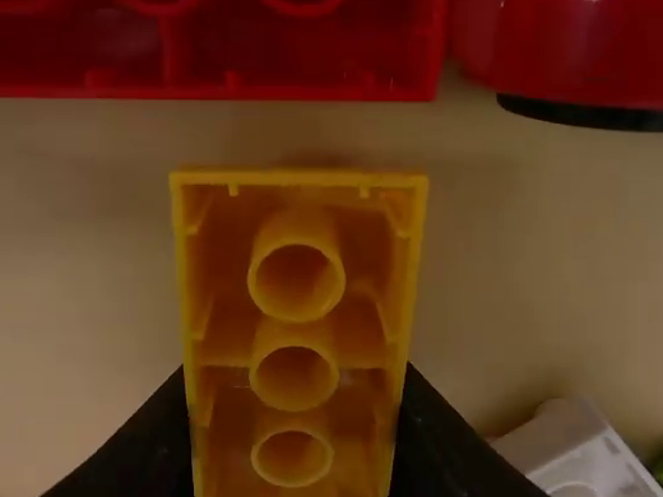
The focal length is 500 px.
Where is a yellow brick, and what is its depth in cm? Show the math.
Pixel: (369, 340)
Opposite edges: (184, 337), (409, 337)
Size in the image = 409 − 184 = 225 px
True size ≈ 3.2 cm
Depth = focal length × true size ÷ size in the image = 500 × 3.2 ÷ 225 = 7.1 cm
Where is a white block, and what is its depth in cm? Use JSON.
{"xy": [588, 463], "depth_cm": 9.7}
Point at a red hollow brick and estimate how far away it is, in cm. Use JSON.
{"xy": [166, 36], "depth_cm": 5.7}
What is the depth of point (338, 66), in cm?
6.2
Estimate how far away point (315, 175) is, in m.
0.07
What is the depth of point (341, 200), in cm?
7.4
